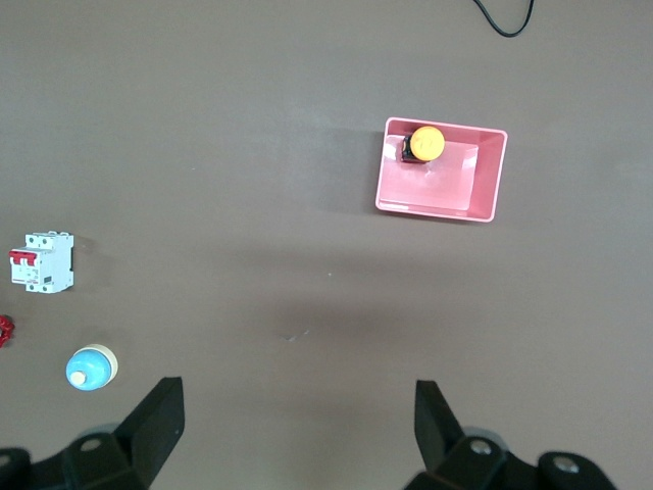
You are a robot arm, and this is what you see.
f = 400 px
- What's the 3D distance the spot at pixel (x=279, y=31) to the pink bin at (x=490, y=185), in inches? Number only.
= 13.3
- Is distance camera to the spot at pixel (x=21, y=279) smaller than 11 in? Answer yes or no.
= no
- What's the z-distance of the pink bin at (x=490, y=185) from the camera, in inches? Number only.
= 19.2
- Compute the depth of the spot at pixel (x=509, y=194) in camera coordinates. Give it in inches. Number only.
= 21.2
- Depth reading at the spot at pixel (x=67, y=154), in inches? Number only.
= 21.3
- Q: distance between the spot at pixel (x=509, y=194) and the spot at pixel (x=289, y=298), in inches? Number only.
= 13.3
